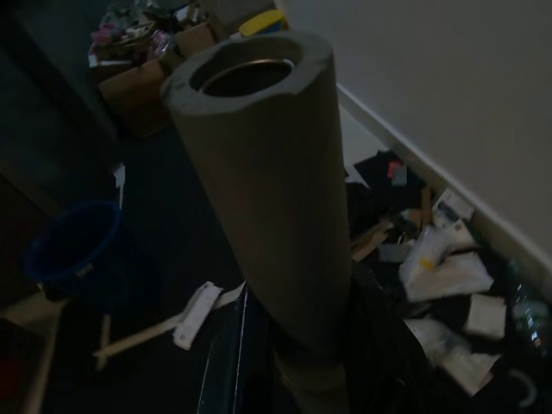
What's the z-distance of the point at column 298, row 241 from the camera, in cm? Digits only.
6.0
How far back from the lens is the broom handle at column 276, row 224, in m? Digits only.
0.058
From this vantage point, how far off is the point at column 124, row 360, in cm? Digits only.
85.0
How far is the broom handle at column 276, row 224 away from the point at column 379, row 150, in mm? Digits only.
1069
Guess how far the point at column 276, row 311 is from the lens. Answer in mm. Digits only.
74
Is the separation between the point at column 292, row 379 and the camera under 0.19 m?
yes
